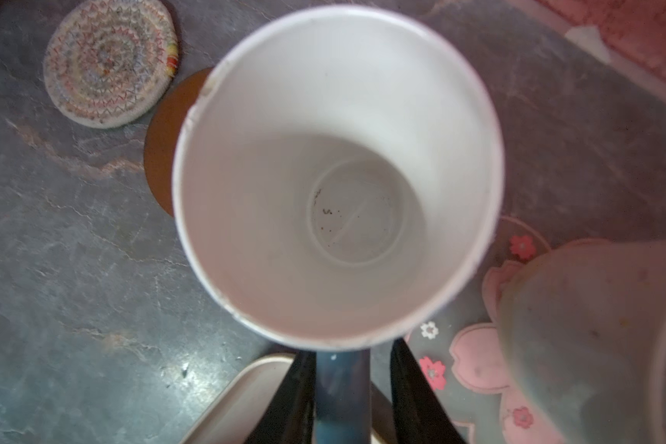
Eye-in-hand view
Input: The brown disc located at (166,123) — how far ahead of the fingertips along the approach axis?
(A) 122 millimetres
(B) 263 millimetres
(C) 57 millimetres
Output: (A) 122 millimetres
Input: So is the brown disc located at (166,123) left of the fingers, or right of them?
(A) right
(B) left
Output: (B) left
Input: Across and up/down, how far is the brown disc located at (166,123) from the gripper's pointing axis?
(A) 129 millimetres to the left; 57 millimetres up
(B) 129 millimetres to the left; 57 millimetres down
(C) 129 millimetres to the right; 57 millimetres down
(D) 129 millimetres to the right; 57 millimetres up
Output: (A) 129 millimetres to the left; 57 millimetres up
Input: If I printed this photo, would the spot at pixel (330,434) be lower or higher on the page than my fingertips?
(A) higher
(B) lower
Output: (B) lower
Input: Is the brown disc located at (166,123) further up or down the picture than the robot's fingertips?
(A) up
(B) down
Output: (A) up
